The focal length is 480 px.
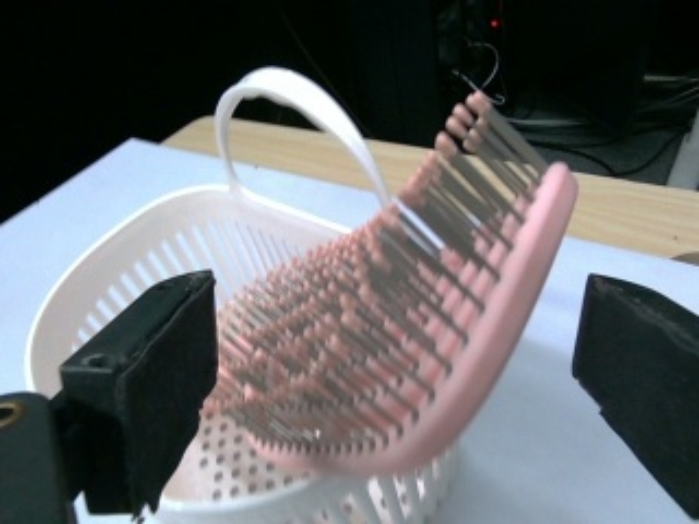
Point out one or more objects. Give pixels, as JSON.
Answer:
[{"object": "pink hairbrush", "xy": [411, 328]}]

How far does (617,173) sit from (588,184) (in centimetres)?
117.7

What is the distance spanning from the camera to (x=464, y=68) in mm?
1355

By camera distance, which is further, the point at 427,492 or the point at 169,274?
the point at 169,274

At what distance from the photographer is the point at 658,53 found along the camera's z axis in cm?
170.8

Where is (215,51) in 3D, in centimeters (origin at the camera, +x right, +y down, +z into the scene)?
(-32.1, -50.5, 113.1)

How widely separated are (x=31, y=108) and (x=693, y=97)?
185.3 centimetres

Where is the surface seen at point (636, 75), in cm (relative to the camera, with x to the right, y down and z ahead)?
(74.2, -48.3, 121.8)

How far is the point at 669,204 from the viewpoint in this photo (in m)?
0.32

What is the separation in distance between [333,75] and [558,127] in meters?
0.78

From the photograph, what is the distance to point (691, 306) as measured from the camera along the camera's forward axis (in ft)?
0.77

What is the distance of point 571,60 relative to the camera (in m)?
1.39

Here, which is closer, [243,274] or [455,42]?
[243,274]

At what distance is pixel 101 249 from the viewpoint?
20.4cm

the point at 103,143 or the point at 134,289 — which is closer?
the point at 134,289

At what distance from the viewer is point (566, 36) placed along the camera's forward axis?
1.37 meters

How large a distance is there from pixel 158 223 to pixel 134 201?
23.8cm

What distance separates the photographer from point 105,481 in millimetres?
66
